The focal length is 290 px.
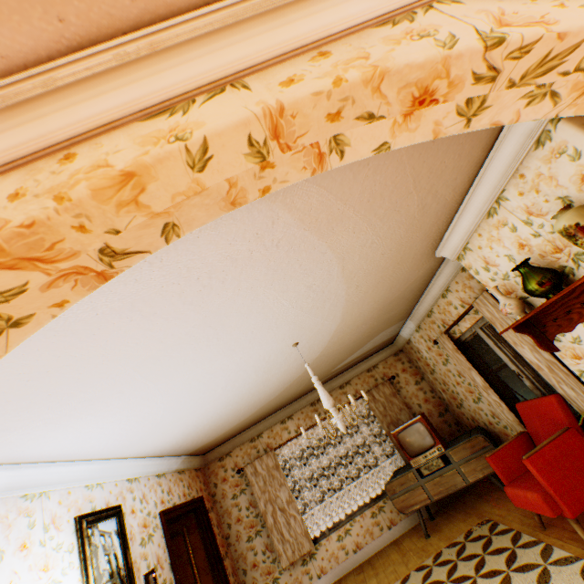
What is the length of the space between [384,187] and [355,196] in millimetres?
265

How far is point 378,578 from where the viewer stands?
4.68m

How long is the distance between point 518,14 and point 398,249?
89.5 inches

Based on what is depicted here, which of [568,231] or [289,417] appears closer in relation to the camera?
[568,231]

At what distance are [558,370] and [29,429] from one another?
5198 mm

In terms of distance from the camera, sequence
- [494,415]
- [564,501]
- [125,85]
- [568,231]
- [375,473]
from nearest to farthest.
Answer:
[125,85] < [568,231] < [564,501] < [494,415] < [375,473]

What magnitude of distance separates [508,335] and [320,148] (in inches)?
154

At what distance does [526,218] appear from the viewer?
2.57 metres

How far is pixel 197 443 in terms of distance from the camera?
563cm

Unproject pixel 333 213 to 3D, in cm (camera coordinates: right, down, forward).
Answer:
(30, -56, 210)

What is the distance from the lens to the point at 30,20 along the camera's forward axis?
31.0 inches

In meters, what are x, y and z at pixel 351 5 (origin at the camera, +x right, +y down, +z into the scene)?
(0.20, -0.97, 0.98)

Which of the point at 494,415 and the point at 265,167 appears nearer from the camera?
the point at 265,167

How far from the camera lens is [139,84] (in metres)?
0.88

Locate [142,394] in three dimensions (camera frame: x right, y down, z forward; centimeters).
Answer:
(-146, 100, 285)

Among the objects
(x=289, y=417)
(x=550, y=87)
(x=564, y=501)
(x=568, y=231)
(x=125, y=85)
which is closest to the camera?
(x=125, y=85)

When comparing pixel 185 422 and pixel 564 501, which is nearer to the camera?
pixel 564 501

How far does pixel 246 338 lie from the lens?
301cm

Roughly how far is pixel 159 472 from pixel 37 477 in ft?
7.67

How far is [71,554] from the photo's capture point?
2854mm

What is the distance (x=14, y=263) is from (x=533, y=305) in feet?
12.5

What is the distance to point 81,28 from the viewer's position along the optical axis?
842mm

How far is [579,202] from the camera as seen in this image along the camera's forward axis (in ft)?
7.07
